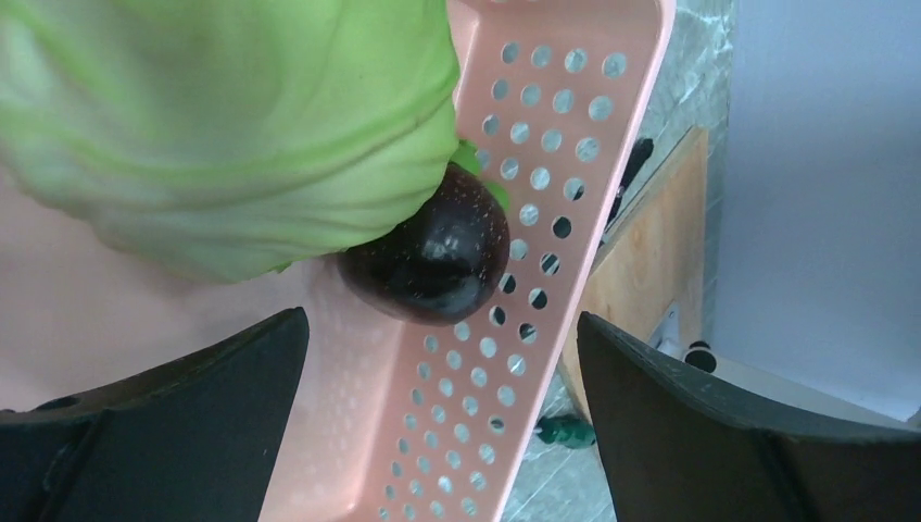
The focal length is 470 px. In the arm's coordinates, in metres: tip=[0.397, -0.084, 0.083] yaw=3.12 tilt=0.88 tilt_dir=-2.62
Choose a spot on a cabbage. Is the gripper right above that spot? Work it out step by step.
Cabbage: pixel (228, 127)
Spot straight below the gripper: (409, 301)
Offset right in the image ≈ -0.058 m
Offset up in the image ≈ 0.070 m
Image right, in the arm's axes = (cos(yaw), sin(yaw)) = (cos(3.12), sin(3.12)) = (-1.000, 0.022)
Image up, in the arm's axes = (-sin(yaw), cos(yaw)) = (-0.022, -1.000)
Move = offset right × image right + offset up × image up = -0.058 × (-1.000, 0.022) + 0.070 × (-0.022, -1.000) = (0.056, -0.071) m
New position = tip + move = (0.397, -0.084) + (0.056, -0.071) = (0.453, -0.155) m
Length of the move = √(0.056² + (-0.071)²) = 0.090 m
Lined up (within 0.02 m)? 0.090 ≥ 0.02, so no
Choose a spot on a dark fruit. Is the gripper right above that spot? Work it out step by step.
Dark fruit: pixel (427, 272)
Spot straight below the gripper: (409, 301)
Offset right in the image ≈ 0.004 m
Offset up in the image ≈ 0.011 m
Image right, in the arm's axes = (cos(yaw), sin(yaw)) = (cos(3.12), sin(3.12)) = (-1.000, 0.022)
Image up, in the arm's axes = (-sin(yaw), cos(yaw)) = (-0.022, -1.000)
Move = offset right × image right + offset up × image up = 0.004 × (-1.000, 0.022) + 0.011 × (-0.022, -1.000) = (-0.004, -0.011) m
New position = tip + move = (0.397, -0.084) + (-0.004, -0.011) = (0.393, -0.095) m
Length of the move = √((-0.004)² + (-0.011)²) = 0.012 m
Lined up (within 0.02 m)? 0.012 < 0.02, so yes
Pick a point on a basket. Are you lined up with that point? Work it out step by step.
Basket: pixel (414, 413)
Spot straight below the gripper: (409, 301)
Offset right in the image ≈ 0.023 m
Offset up in the image ≈ -0.090 m
Image right, in the arm's axes = (cos(yaw), sin(yaw)) = (cos(3.12), sin(3.12)) = (-1.000, 0.022)
Image up, in the arm's axes = (-sin(yaw), cos(yaw)) = (-0.022, -1.000)
Move = offset right × image right + offset up × image up = 0.023 × (-1.000, 0.022) + (-0.090) × (-0.022, -1.000) = (-0.021, 0.091) m
New position = tip + move = (0.397, -0.084) + (-0.021, 0.091) = (0.376, 0.007) m
Length of the move = √((-0.021)² + 0.091²) = 0.093 m
Lined up (within 0.02 m)? 0.093 ≥ 0.02, so no
